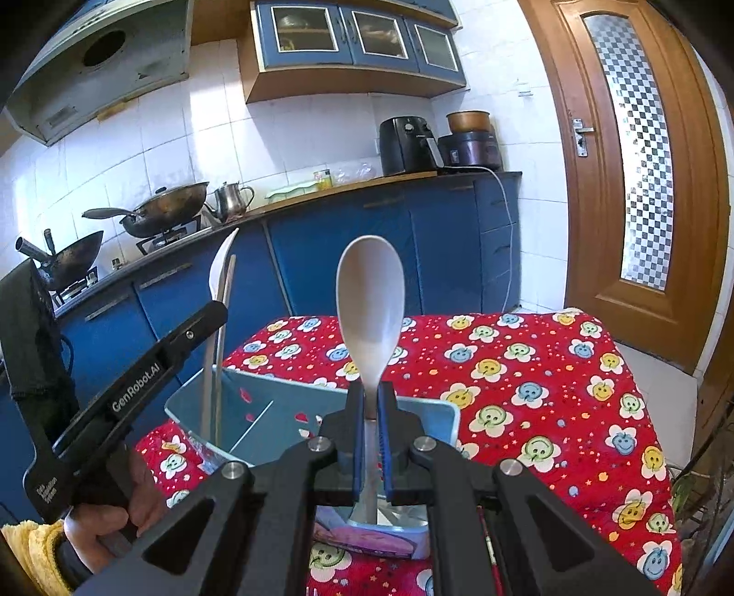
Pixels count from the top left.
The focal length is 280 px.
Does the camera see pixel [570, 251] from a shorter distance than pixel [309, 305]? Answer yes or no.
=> No.
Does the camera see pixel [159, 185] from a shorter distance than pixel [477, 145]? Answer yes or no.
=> Yes.
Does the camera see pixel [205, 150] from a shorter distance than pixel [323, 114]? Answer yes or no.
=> Yes.
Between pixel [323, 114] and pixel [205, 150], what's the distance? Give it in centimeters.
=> 57.0 centimeters.
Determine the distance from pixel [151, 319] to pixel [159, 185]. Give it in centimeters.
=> 66.1 centimeters.
